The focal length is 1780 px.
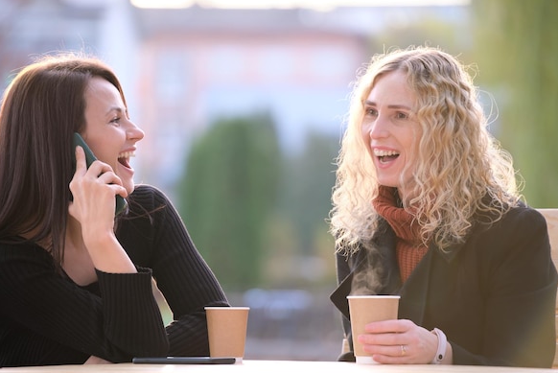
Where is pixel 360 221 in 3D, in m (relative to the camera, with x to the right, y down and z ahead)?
(0.24, 0.11, 5.32)

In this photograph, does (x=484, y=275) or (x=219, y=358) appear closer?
(x=219, y=358)

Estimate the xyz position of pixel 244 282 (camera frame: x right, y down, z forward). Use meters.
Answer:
(-0.90, 2.46, 45.57)

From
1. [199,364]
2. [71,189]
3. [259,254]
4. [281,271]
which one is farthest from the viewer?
[281,271]

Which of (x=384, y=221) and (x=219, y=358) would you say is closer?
(x=219, y=358)

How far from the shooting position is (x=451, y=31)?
62959 mm

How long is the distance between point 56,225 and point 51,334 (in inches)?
12.5

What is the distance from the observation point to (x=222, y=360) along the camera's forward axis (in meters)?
3.86

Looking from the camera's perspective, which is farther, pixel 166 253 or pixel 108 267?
pixel 166 253

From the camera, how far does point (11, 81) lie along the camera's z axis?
4.99 meters

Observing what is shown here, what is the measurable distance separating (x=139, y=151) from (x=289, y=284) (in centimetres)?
1116

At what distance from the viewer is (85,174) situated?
4.45m

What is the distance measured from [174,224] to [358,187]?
643 millimetres

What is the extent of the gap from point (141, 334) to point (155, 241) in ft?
3.06

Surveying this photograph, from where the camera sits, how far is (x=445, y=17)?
71.0 metres

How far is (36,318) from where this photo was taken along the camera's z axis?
4.39 meters

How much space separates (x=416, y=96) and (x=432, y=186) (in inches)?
10.4

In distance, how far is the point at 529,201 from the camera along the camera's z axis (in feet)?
33.6

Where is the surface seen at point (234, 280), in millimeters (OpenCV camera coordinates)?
(-1138, 2398, 45398)

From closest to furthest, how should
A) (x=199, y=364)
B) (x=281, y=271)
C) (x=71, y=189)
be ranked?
1. (x=199, y=364)
2. (x=71, y=189)
3. (x=281, y=271)

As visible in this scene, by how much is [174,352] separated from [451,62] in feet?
4.25

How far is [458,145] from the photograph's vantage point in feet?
16.9

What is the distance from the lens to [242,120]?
1828 inches
